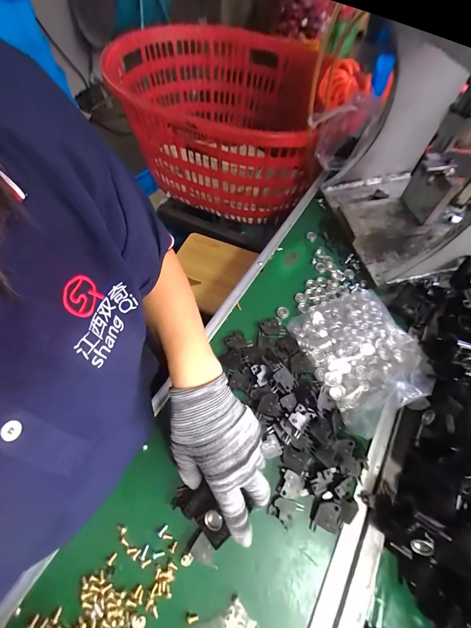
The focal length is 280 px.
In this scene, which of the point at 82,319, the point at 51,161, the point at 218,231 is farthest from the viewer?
the point at 218,231

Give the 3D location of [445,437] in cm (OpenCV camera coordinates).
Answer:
(22.1, 13.1, 29.2)

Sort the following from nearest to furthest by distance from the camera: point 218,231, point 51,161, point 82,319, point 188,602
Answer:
point 51,161
point 82,319
point 188,602
point 218,231

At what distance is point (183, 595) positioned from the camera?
27.4 centimetres

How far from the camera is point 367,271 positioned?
46.9 cm

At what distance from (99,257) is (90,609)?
0.331 meters

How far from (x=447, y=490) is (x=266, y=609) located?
0.213 meters

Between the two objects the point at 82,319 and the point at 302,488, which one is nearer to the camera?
the point at 82,319

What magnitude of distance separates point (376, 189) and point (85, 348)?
1.948 ft

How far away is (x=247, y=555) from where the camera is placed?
0.957ft

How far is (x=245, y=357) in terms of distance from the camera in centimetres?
38.9

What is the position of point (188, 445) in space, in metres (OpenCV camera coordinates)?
(-0.043, 0.120, 0.253)

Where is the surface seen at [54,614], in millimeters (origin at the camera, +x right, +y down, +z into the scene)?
(-171, 284, 262)

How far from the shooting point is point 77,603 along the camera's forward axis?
0.877ft

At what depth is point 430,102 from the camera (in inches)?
16.60

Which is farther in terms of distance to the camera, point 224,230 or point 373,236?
point 224,230

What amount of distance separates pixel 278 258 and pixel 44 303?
1.292 feet

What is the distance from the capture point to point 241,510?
0.247 meters

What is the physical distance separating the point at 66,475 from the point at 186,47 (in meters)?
1.101

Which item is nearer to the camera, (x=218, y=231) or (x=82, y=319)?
(x=82, y=319)

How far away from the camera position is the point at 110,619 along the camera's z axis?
26.2 cm

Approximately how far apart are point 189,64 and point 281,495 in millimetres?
1137

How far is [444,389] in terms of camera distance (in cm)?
32.5
